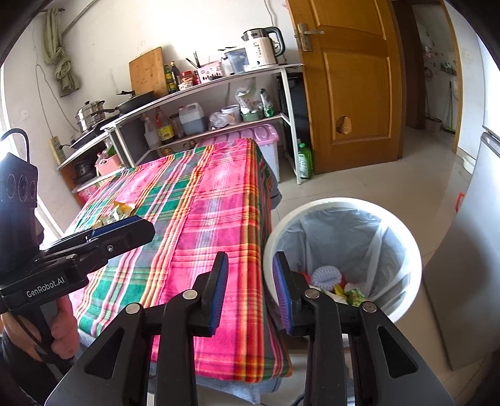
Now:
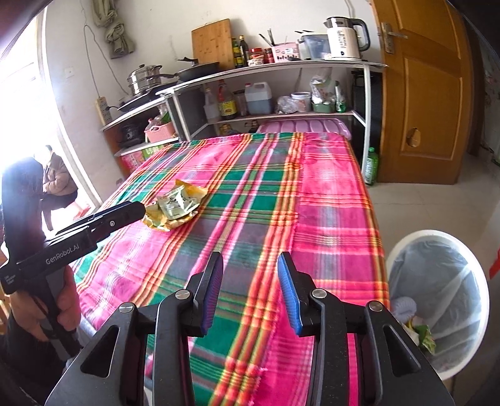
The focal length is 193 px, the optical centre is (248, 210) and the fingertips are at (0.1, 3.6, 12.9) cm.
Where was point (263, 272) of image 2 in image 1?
[162, 251]
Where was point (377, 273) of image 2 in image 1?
[244, 238]
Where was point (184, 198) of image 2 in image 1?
[119, 213]
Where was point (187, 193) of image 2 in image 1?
[121, 210]
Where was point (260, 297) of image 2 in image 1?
[158, 266]
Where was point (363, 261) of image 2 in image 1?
[233, 231]
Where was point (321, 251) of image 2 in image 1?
[202, 230]
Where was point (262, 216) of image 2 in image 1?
[167, 215]
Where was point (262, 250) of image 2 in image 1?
[163, 237]
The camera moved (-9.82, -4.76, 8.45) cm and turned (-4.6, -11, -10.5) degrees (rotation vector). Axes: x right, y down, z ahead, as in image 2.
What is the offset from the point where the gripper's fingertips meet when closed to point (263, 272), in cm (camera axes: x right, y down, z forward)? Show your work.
Same point in image 1: (162, 251)
Lens distortion: too large to triangulate
Estimated depth: about 19.7 cm
Right of the camera: about 1.6 cm
Down from the camera: about 6.6 cm
Offset = (right, down, depth) - fingertips = (1.6, 6.6, 19.7) - (0.1, 3.6, 12.9) = (1.5, 3.0, 6.8) cm
Between the fingers? no
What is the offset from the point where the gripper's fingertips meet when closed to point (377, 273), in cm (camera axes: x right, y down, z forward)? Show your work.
Same point in image 1: (244, 238)
Lens distortion: too large to triangulate
Estimated depth: about 16.2 cm
Right of the camera: about 13.5 cm
Down from the camera: about 6.6 cm
Offset = (right, down, depth) - fingertips = (13.5, 6.6, 16.2) - (0.1, 3.6, 12.9) = (13.4, 3.0, 3.3) cm
Between the fingers? no
